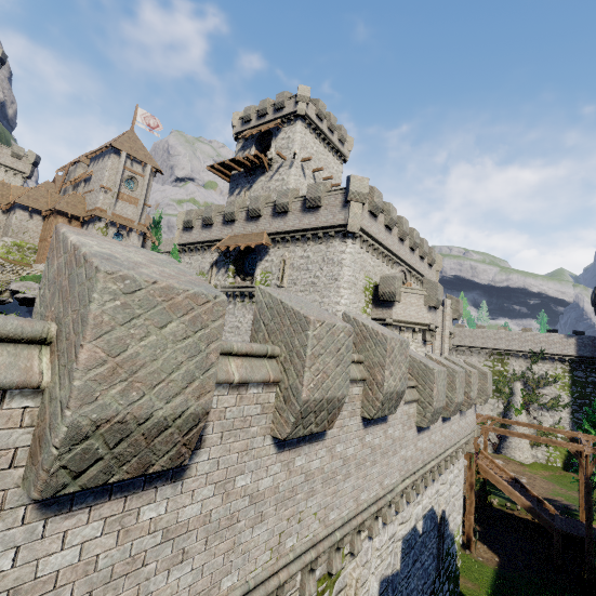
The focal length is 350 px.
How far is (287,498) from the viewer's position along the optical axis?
5.56 meters

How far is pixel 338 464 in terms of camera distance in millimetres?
6819

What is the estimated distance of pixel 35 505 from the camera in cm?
292

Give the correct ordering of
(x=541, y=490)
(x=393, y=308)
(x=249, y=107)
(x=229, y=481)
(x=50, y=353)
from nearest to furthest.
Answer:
(x=50, y=353), (x=229, y=481), (x=393, y=308), (x=541, y=490), (x=249, y=107)

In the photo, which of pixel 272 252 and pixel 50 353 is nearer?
pixel 50 353

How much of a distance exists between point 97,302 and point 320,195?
23608mm

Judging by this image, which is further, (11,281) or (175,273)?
(11,281)

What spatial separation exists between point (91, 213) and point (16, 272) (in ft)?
33.5

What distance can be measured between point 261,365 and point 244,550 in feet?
8.07

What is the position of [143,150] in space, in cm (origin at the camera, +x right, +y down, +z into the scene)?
(-2085, -1998, 4665)

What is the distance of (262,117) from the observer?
39636 mm

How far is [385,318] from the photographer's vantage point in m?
25.7

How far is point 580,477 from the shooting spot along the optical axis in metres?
24.3

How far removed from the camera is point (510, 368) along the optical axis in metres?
46.6

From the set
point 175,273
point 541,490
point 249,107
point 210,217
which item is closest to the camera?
point 175,273

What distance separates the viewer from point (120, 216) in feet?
143

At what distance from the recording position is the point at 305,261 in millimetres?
25811

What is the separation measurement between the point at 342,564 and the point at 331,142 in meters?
41.7

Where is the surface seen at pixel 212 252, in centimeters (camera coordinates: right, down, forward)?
(-791, -430, 3231)

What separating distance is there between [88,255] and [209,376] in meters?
1.59

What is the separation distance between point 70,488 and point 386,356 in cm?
592

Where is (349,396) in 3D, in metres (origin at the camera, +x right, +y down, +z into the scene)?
(1.08, 2.01, 7.17)

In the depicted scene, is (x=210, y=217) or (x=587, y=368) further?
(x=587, y=368)
